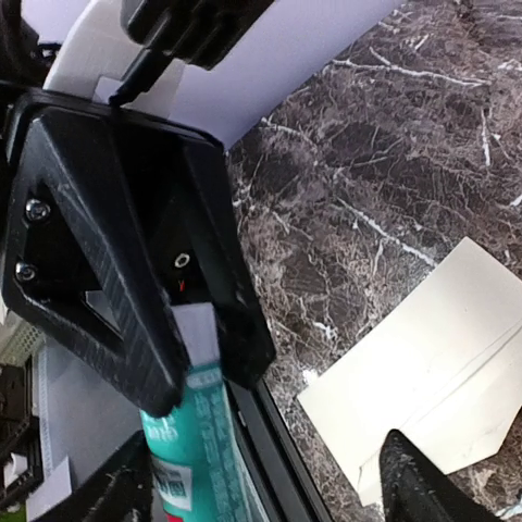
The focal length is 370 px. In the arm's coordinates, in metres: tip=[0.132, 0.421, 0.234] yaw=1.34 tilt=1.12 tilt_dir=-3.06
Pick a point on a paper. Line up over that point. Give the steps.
Paper: pixel (446, 372)
Going straight down, the gripper lands at: (267, 450)
Gap right in the picture ≈ 0.031 m
Gap up in the picture ≈ 0.065 m
Picture right, in the arm's axes = (cos(yaw), sin(yaw)) = (cos(1.34), sin(1.34)) = (0.229, 0.973)
Picture up, in the arm's axes = (-sin(yaw), cos(yaw)) = (-0.973, 0.229)
Move = gap right × picture right + gap up × picture up = 0.031 × (0.229, 0.973) + 0.065 × (-0.973, 0.229) = (-0.056, 0.045) m
Goal = tip + move = (0.132, 0.421) + (-0.056, 0.045) = (0.076, 0.466) m
Length of the move = √((-0.056)² + 0.045²) = 0.072 m
Lined up before the move (within 0.02 m)? 0.072 ≥ 0.02, so no
